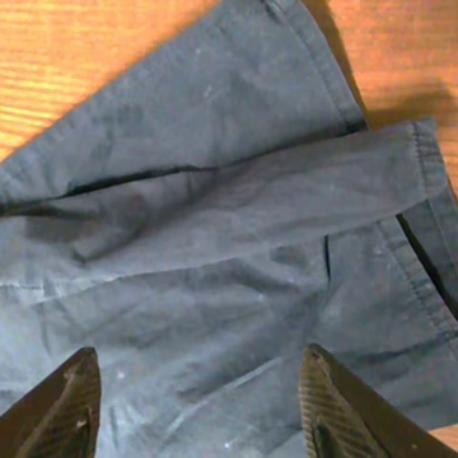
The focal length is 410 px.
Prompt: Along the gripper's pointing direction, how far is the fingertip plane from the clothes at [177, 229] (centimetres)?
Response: Something like 15.6 cm.

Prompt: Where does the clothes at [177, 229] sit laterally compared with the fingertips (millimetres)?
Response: Just about 13 mm left.

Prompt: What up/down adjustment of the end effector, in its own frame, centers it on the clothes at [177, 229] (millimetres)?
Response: Go 35 mm down.

